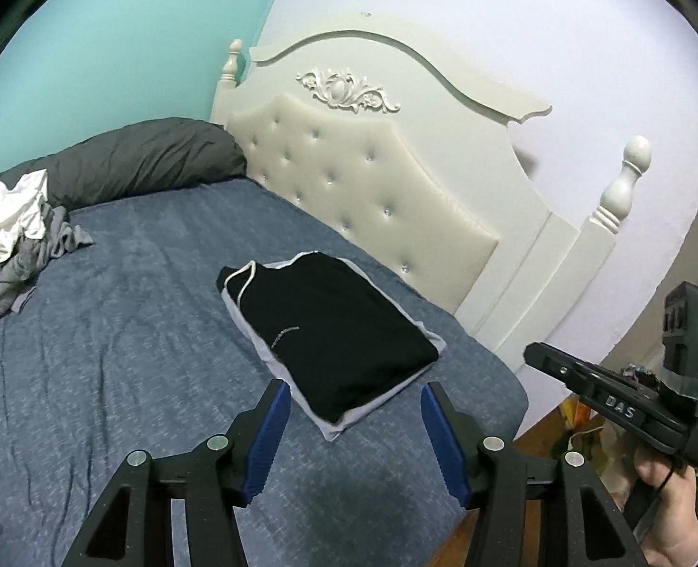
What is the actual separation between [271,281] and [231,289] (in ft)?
0.243

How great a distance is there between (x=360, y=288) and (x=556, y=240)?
393 millimetres

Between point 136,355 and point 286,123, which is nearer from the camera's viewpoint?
point 136,355

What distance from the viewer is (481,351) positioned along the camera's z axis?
1.826 ft

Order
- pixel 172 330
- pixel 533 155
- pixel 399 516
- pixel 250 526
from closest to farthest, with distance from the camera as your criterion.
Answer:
1. pixel 250 526
2. pixel 399 516
3. pixel 172 330
4. pixel 533 155

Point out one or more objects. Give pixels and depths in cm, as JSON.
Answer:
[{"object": "blue bedspread", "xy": [117, 364], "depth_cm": 34.4}, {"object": "folded black garment", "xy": [335, 331], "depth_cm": 41.0}, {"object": "dark grey pillow roll", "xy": [131, 160], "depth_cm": 65.8}, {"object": "cream tufted headboard", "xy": [368, 188], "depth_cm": 68.9}]

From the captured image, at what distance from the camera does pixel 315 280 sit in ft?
1.653

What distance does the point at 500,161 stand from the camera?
486 millimetres

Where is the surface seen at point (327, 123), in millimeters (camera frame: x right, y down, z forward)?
(-58, -435, 708)

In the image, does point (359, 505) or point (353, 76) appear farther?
point (353, 76)

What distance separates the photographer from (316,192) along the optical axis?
799 millimetres

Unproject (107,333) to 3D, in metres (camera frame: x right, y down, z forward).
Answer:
(-0.421, 0.075, 0.376)

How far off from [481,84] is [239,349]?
0.666m

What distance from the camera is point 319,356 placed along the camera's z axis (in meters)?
0.365

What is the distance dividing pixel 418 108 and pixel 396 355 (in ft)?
1.723

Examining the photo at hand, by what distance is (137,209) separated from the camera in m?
0.685

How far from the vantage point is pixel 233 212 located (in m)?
0.785

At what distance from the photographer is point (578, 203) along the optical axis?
472 millimetres
